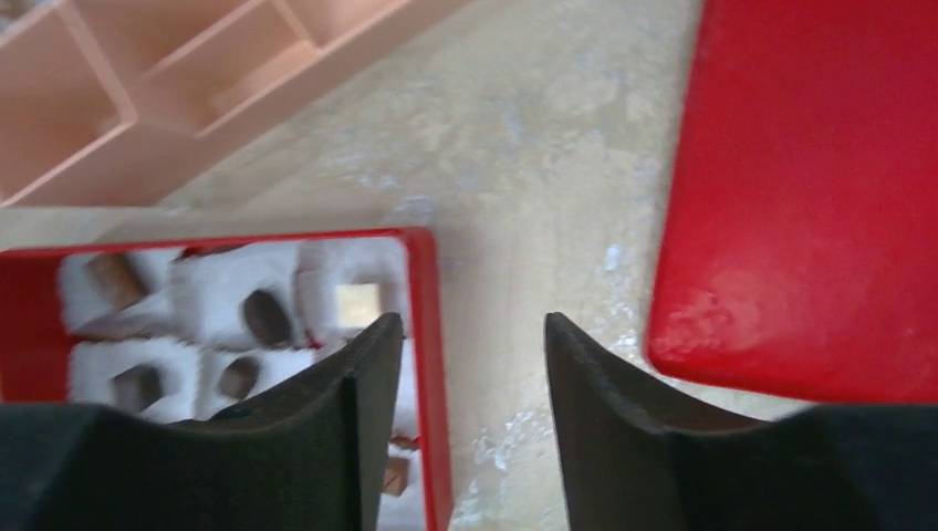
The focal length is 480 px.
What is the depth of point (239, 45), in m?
0.256
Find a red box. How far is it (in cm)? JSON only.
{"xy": [37, 342], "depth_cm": 29.3}
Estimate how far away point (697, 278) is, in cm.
28.5
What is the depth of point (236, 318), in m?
0.308
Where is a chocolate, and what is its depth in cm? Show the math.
Position in the image: (268, 323)
Edges: (249, 296), (285, 346)
Span in the image = √((285 - 249)² + (346 - 296)²) = 62 px
Physical span ≈ 3.8 cm
Depth = focal length × physical span / span in the image = 480 × 3.8 / 62 = 29.4 cm
